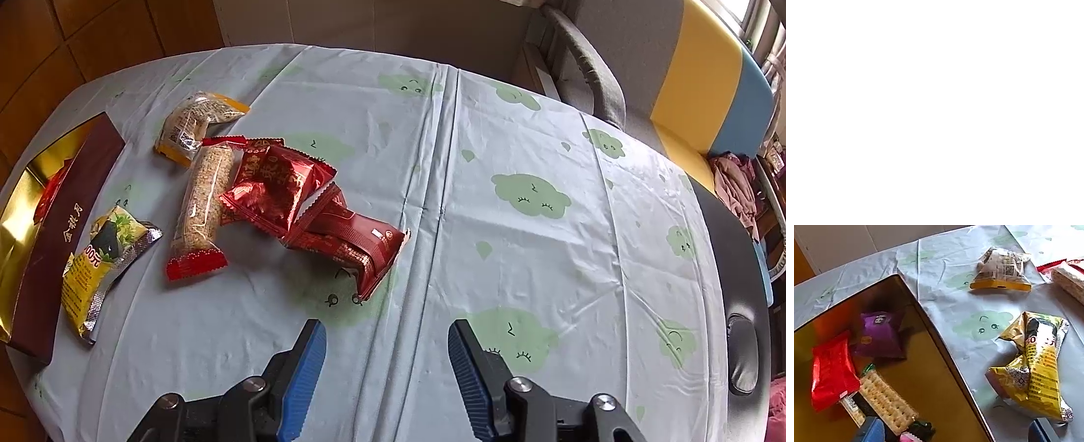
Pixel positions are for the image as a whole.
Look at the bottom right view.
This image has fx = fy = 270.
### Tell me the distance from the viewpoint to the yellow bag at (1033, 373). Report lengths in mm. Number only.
195

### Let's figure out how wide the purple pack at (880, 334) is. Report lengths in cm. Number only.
4.8

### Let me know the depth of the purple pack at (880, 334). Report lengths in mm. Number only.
281

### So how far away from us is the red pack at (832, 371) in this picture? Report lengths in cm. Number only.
27.0

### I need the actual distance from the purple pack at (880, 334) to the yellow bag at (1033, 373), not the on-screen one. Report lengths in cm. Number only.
16.9

